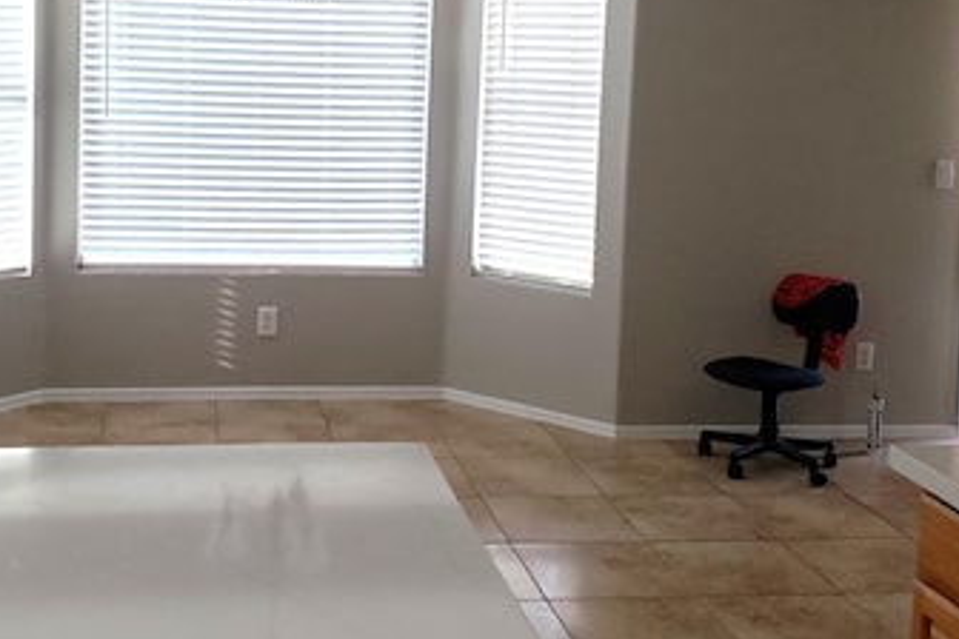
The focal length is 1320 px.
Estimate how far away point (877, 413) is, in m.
5.566
